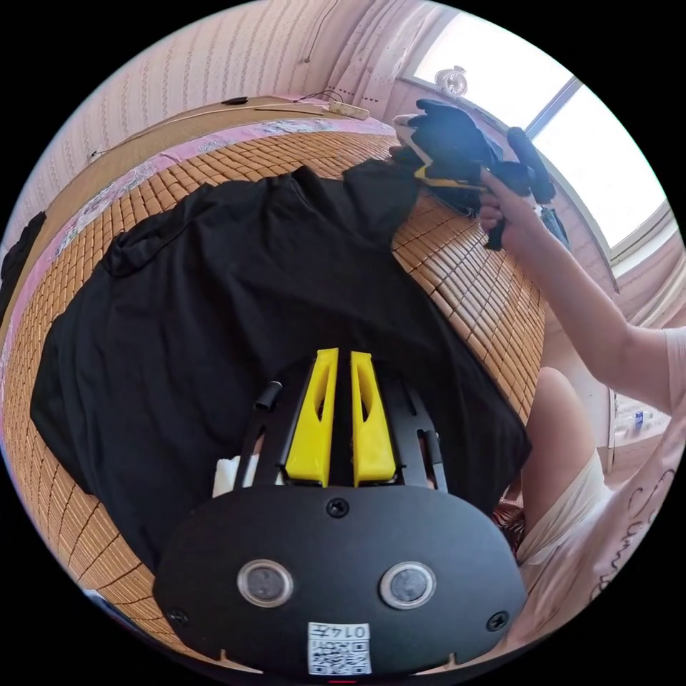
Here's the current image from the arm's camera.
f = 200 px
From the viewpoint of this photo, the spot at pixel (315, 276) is 0.211 m away.
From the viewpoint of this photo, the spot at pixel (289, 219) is 0.225 m away.
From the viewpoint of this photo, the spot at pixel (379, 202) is 0.288 m away.
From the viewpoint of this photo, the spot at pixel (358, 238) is 0.247 m away.
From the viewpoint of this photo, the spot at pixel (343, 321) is 0.201 m away.
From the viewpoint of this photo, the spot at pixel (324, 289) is 0.209 m away.
